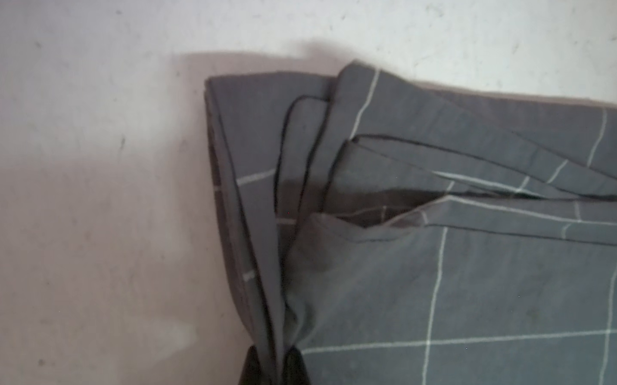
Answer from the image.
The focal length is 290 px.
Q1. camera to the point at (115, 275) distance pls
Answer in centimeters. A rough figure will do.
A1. 8cm.

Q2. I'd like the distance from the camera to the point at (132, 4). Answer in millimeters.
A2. 80mm.

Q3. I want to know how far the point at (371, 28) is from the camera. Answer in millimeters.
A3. 106mm.

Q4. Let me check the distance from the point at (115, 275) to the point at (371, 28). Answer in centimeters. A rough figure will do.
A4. 12cm.

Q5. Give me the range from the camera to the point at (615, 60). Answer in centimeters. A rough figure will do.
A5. 15cm.

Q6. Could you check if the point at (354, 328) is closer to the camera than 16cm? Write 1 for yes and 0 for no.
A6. 1

